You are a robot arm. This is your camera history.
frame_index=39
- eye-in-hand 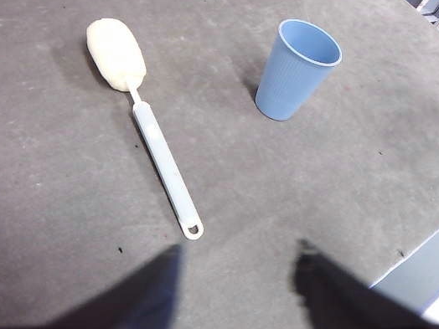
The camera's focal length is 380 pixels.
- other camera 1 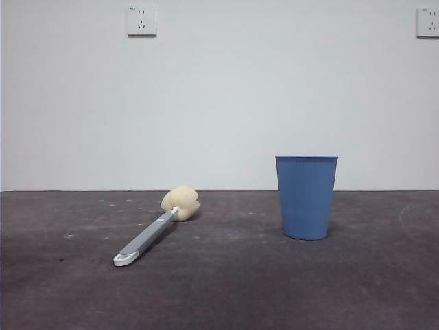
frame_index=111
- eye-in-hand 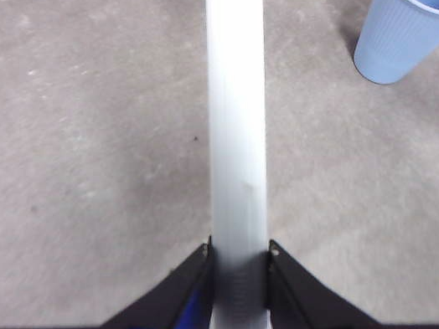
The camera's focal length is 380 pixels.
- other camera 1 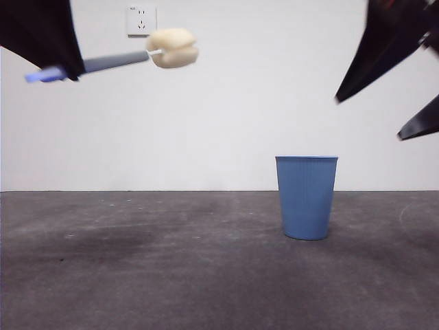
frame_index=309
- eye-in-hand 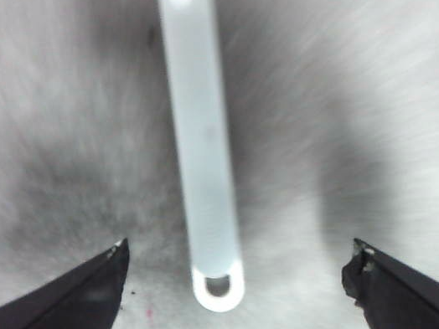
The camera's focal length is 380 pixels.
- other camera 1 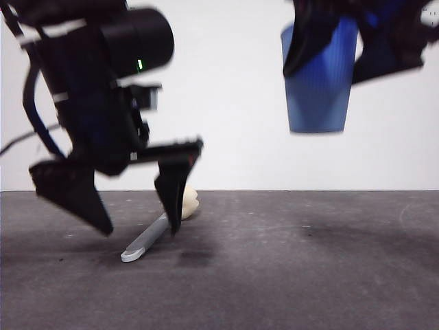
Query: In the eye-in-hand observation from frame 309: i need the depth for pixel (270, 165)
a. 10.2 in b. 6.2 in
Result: b. 6.2 in
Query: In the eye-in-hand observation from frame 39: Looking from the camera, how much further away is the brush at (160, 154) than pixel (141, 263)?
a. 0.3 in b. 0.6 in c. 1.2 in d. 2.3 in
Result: d. 2.3 in
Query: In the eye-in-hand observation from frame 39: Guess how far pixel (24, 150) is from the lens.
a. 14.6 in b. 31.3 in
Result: a. 14.6 in
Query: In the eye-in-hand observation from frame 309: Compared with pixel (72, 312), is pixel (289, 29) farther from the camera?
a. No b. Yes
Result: b. Yes
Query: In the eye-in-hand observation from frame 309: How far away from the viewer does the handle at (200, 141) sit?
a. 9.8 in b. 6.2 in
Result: b. 6.2 in
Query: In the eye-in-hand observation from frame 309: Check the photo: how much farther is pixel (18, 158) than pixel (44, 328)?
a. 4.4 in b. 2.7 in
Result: b. 2.7 in
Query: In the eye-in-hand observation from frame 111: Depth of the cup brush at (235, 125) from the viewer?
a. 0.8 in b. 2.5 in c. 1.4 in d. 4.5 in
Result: d. 4.5 in
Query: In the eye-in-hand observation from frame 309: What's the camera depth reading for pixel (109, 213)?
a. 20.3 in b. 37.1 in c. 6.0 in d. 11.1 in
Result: c. 6.0 in
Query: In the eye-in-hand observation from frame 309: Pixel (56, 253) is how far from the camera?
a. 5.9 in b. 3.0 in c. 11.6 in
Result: a. 5.9 in
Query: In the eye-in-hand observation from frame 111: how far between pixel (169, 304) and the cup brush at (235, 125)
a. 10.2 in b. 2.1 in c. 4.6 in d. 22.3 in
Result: b. 2.1 in
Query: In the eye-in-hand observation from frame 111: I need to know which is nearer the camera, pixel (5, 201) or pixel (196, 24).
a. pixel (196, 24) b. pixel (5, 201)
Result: b. pixel (5, 201)
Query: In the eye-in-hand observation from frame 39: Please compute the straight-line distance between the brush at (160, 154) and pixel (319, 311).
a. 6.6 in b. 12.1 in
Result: b. 12.1 in
